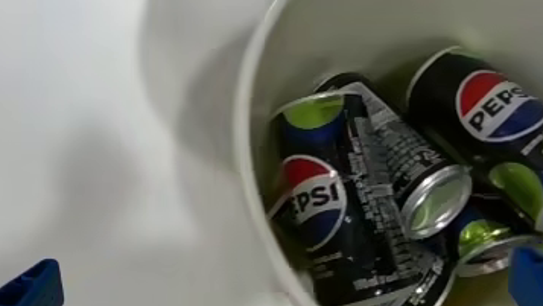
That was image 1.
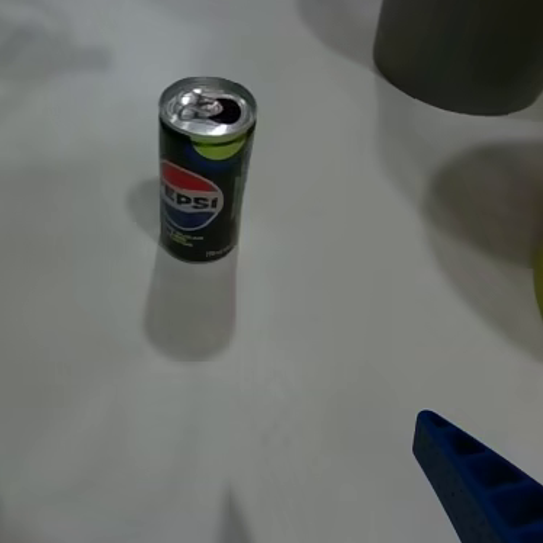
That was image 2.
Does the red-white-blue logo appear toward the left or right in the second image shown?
Left.
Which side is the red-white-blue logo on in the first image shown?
Right.
